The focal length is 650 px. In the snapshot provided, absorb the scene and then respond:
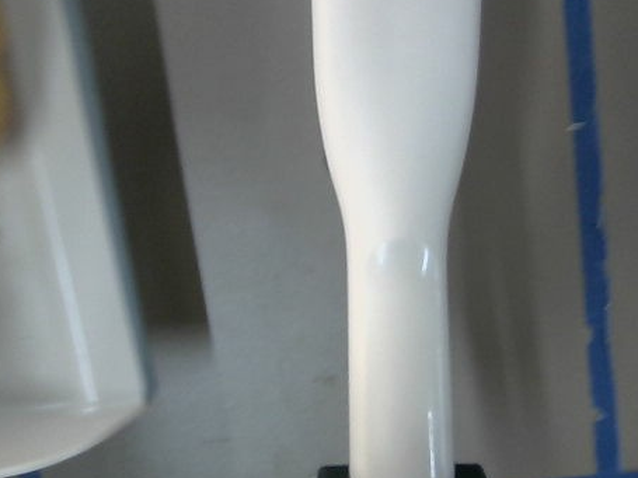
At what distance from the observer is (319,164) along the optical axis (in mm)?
250

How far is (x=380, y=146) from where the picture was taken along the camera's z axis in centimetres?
15.1

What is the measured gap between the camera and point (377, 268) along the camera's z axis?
14.9cm

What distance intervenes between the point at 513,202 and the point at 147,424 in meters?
0.172

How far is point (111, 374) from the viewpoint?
262 millimetres

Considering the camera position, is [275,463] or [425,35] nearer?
[425,35]

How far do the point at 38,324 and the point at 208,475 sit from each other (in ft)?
0.301

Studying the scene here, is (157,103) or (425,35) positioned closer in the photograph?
(425,35)

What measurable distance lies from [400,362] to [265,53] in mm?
147

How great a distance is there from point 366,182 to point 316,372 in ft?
0.414

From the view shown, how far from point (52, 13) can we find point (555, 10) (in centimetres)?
18.6

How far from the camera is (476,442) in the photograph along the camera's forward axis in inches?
10.09

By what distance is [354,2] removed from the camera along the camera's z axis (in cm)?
15.4

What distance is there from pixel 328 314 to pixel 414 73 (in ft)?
0.413

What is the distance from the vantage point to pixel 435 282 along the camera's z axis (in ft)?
0.491

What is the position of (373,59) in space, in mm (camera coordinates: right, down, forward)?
(13, -41, 152)

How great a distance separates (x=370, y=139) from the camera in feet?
0.497

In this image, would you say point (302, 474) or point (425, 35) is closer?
point (425, 35)

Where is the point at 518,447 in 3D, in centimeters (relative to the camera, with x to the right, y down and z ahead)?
(8.0, 8.4, 25.5)

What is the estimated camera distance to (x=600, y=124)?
0.240 meters

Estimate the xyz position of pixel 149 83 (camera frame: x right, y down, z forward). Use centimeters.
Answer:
(-6.4, -5.9, 25.3)
